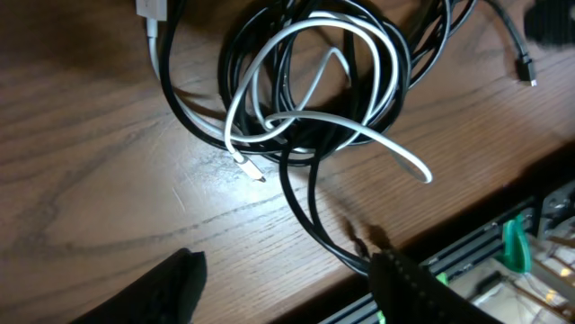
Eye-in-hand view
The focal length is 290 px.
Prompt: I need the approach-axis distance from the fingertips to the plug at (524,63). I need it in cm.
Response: Roughly 17.0cm.

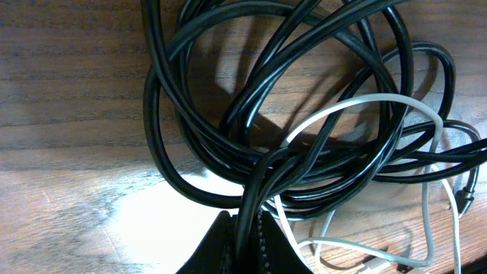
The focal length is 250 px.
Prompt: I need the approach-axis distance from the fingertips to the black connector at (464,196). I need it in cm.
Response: Roughly 8.4cm.

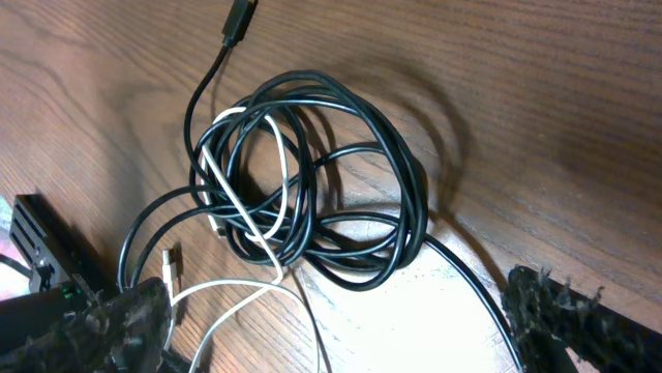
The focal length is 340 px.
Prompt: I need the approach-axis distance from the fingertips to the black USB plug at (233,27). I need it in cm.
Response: Roughly 17.3cm.

